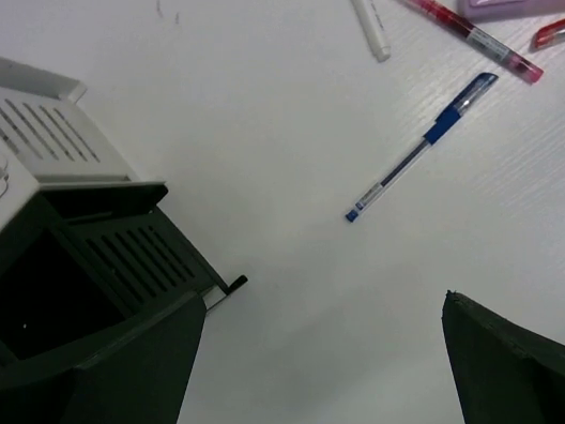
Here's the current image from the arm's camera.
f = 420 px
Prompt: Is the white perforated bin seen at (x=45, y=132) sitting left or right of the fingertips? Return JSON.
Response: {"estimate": "left"}

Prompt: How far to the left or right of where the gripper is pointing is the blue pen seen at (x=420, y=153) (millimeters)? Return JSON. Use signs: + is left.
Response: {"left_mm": -71}

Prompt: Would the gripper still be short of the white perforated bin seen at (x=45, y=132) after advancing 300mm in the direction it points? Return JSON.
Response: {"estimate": false}

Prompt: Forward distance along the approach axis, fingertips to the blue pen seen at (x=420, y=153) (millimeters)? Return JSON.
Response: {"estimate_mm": 179}

